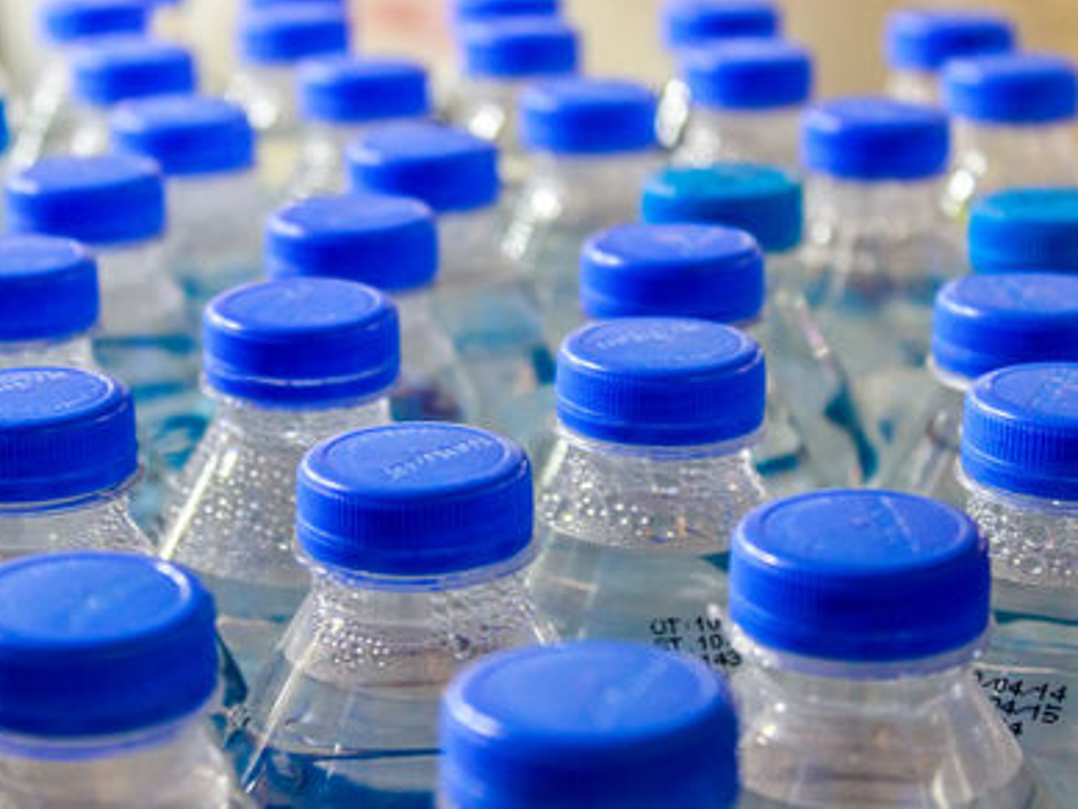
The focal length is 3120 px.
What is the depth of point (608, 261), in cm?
48.1
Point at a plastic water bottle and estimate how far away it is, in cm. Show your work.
Position in the image: (267, 436)
Endpoints: (242, 671), (320, 278)
Size in the image = sqrt((320 - 242)^2 + (671 - 278)^2) = 401 px
True size ≈ 5.9 cm
Depth = focal length * true size / size in the image = 3120 * 5.9 / 401 = 45.9 cm
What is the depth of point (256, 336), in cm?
44.3
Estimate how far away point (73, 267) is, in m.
0.481
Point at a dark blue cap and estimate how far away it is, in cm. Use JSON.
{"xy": [78, 646], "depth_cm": 35.0}
